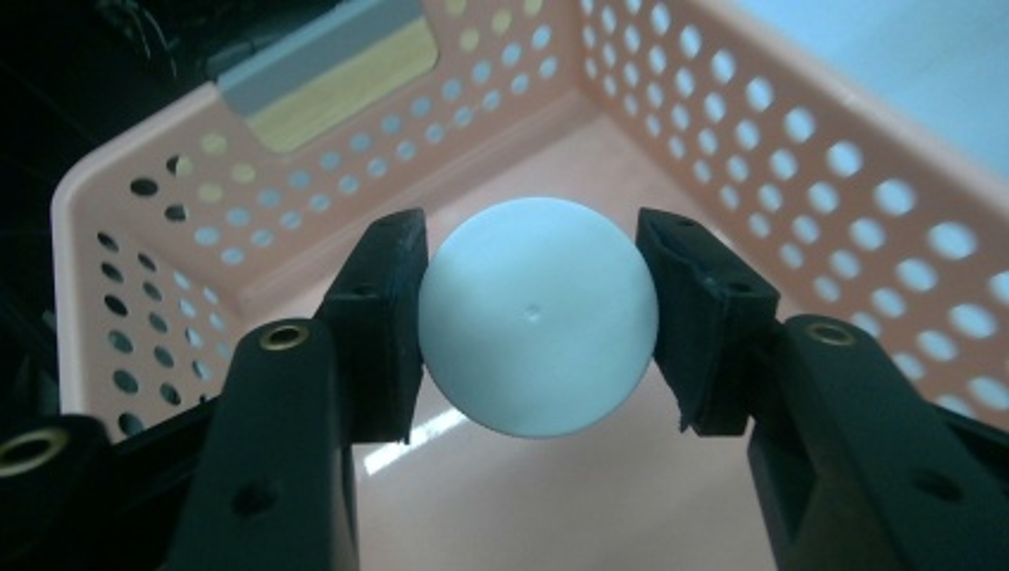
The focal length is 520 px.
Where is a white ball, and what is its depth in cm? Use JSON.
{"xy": [536, 317], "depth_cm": 8.8}
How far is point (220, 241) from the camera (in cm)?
21.7
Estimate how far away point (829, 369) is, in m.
0.067
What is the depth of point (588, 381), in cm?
8.9
